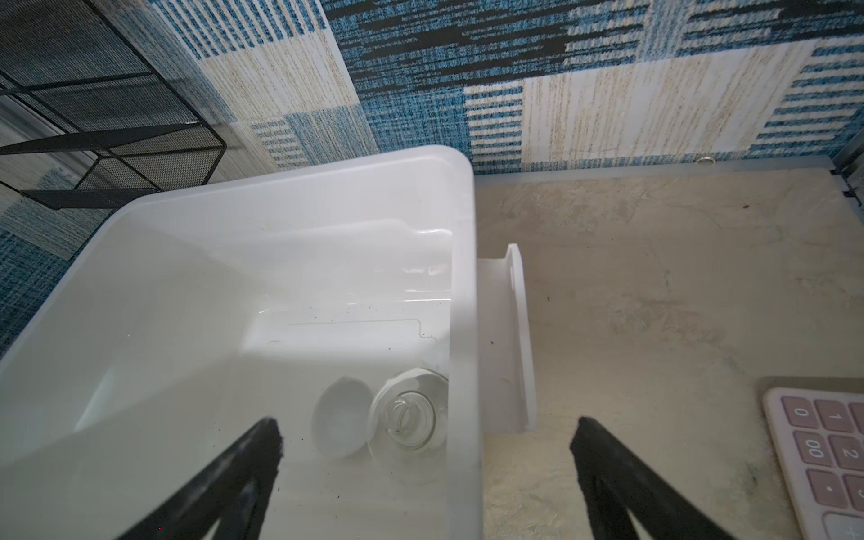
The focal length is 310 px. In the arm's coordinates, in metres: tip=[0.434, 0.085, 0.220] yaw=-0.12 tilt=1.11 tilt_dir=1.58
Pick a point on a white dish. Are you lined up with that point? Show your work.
White dish: pixel (339, 421)
Spot straight below the gripper: (443, 452)
Error right in the picture ≈ -0.125 m
Error up in the picture ≈ 0.042 m
Picture right, in the arm's axes = (cos(yaw), sin(yaw)) = (cos(-0.12), sin(-0.12)) = (0.993, -0.120)
Picture up, in the arm's axes = (-sin(yaw), cos(yaw)) = (0.120, 0.993)
Move = error right × picture right + error up × picture up = -0.125 × (0.993, -0.120) + 0.042 × (0.120, 0.993) = (-0.119, 0.057) m
Target = tip + move = (0.434, 0.085) + (-0.119, 0.057) = (0.315, 0.142) m
Distance to move = √((-0.119)² + 0.057²) = 0.132 m
Lined up (within 0.02 m)? 0.132 ≥ 0.02, so no
